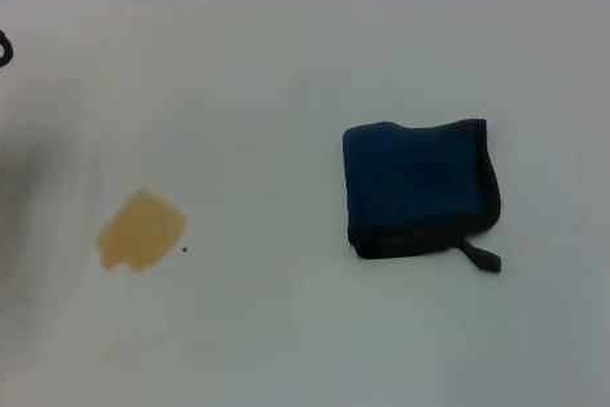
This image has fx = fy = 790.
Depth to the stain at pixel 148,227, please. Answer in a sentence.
I'd say 0.605 metres.

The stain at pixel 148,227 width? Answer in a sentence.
I'd put it at 0.065 metres.

